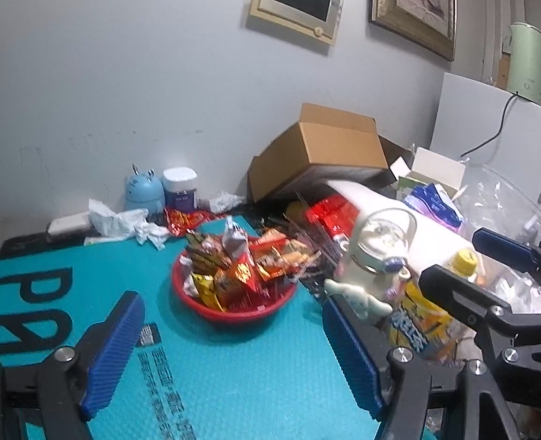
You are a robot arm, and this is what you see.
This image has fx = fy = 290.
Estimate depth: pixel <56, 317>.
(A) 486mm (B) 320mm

B

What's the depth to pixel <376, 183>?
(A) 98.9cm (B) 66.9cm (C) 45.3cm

B

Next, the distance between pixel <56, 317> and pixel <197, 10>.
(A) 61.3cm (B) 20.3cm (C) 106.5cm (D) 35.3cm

A

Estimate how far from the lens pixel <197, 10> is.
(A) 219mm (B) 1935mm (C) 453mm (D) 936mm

C

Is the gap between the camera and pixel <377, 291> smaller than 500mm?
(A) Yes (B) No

A

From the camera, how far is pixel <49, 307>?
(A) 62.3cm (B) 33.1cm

B

